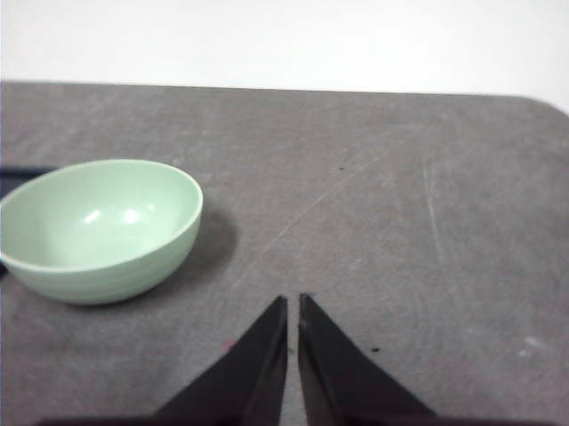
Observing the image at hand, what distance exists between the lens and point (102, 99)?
24.33 inches

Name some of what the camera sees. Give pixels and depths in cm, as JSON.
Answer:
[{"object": "green bowl", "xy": [100, 228], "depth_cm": 34.2}]

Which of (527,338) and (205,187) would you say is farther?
(205,187)

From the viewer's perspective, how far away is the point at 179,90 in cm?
67.0

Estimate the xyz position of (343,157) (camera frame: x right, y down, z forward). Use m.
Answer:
(0.061, -0.065, 0.480)

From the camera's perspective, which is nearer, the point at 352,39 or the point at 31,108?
the point at 31,108

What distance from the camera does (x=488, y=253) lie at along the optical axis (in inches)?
13.26

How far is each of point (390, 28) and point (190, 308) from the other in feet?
1.853

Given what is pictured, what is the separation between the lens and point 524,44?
0.659 m

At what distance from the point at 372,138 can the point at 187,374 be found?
392 mm

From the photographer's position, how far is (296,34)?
65.1 centimetres

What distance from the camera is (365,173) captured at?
1.473 feet

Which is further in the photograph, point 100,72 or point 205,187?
point 100,72

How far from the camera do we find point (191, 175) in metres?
0.434

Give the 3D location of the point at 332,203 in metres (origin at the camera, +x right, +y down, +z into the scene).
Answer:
(0.040, -0.008, 0.393)

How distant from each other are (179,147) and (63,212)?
7.54 inches

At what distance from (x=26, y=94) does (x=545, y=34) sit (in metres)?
0.828

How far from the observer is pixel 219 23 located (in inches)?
25.26
